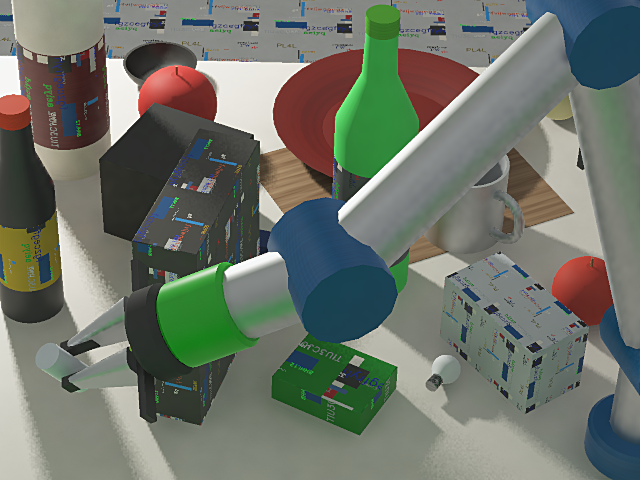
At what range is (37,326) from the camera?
1702 millimetres

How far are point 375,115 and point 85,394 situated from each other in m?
0.36

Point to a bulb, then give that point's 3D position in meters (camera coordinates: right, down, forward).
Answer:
(443, 372), at (0.111, 0.119, 1.639)

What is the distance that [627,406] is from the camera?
153.6cm

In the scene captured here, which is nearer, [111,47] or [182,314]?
[182,314]

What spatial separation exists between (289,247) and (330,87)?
789 mm

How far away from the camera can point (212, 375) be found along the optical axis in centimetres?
161.0

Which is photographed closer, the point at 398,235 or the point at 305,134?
the point at 398,235

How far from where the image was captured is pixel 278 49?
11.416 feet

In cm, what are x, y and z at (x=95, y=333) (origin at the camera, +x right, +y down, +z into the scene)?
(-15.9, 6.6, 129.2)

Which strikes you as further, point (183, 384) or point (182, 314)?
point (183, 384)

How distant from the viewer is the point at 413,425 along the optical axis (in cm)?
161.6

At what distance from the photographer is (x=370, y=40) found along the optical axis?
62.15 inches

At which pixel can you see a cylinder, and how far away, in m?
[58,362], 1.284 m

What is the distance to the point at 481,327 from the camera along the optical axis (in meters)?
1.64

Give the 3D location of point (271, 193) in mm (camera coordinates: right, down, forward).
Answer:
(-50, -47, 1860)

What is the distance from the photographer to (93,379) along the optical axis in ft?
4.19

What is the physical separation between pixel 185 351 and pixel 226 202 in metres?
0.31

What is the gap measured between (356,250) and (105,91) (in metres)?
0.70
